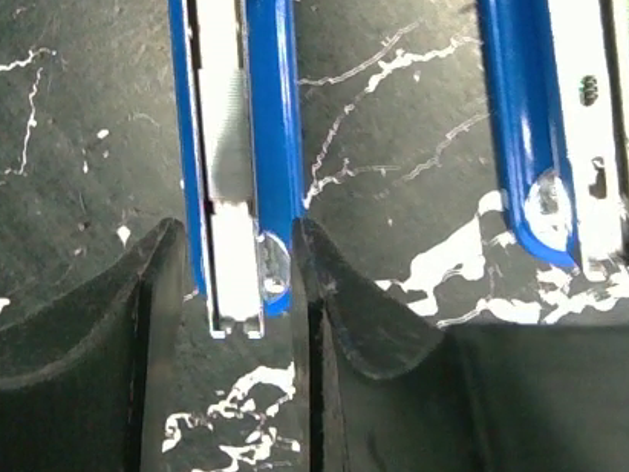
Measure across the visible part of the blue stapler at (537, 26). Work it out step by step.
Physical span ~ 3.5 cm
Opposite edges: (485, 31), (626, 20)
Span in pixels = sqrt((626 - 485)**2 + (31 - 20)**2) = 141 px
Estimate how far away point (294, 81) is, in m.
0.191
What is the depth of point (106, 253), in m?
0.222
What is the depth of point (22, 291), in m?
0.230
